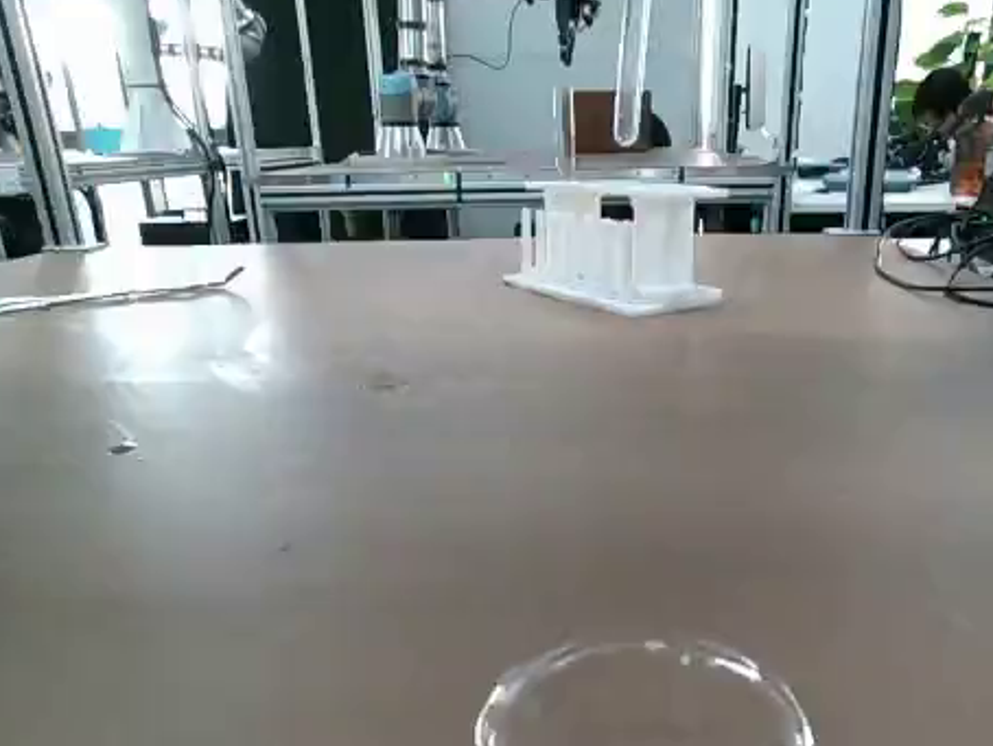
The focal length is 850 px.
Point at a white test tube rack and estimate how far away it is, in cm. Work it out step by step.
Position in the image: (615, 265)
Edge pixels: (612, 310), (617, 181)
Size in pixels = √((617 - 612)² + (310 - 181)²) = 129 px
True size ≈ 11.3 cm
Distance from the camera = focal length × true size / size in pixels = 850 × 11.3 / 129 = 74.5 cm
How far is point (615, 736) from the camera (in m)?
0.20
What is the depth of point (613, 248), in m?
0.71
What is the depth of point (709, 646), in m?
0.23
